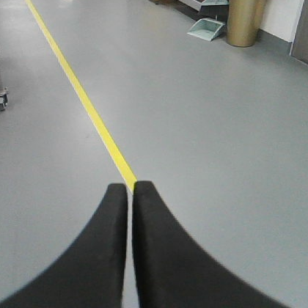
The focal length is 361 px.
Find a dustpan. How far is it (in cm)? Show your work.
Location: (205, 28)
Endpoints: (193, 24), (222, 34)
Span in the image = sqrt((222 - 193)^2 + (34 - 24)^2) = 31 px
Real span: about 27.9 cm
Depth = focal length * real span / span in the image = 361 * 27.9 / 31 = 324.9 cm
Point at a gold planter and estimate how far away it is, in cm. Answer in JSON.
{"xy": [244, 11], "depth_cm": 284.6}
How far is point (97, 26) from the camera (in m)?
3.379
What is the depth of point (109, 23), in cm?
347.1
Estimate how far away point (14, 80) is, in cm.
242.6
